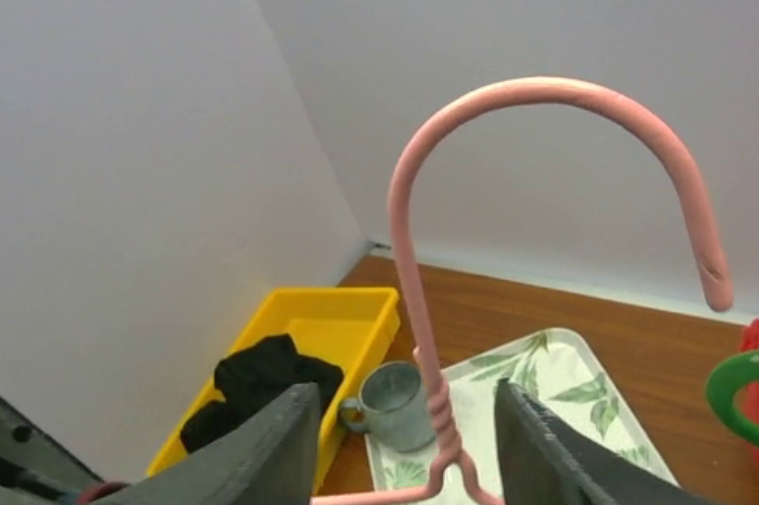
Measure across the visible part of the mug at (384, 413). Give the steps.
Actual span ≈ 9.7 cm
Edge pixels: (375, 372), (392, 449)
Span in pixels = √((392 - 375)² + (449 - 372)²) = 79 px
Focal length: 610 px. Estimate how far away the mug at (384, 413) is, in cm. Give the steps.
Distance from the camera = focal length × actual span / span in pixels = 610 × 9.7 / 79 = 74.9 cm
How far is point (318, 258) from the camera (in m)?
1.09
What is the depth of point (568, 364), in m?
0.78
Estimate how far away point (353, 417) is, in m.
0.80
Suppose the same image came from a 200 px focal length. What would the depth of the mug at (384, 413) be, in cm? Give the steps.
Distance from the camera = focal length × actual span / span in pixels = 200 × 9.7 / 79 = 24.6 cm
